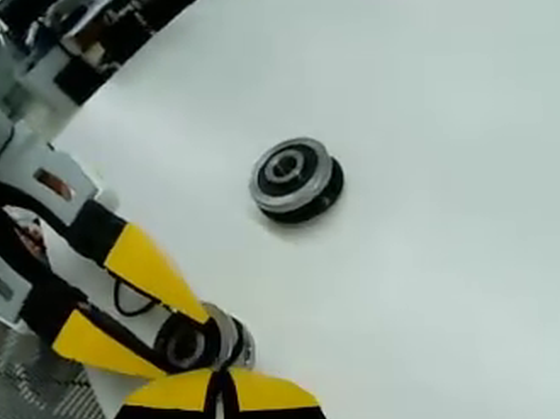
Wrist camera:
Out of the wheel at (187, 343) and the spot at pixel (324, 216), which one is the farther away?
The spot at pixel (324, 216).
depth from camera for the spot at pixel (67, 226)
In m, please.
0.129 meters.
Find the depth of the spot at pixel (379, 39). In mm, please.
230 millimeters.
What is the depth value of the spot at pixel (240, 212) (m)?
0.194 meters.
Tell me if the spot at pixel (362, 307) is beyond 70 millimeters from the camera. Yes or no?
Yes.
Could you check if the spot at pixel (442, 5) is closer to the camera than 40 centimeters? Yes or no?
Yes.
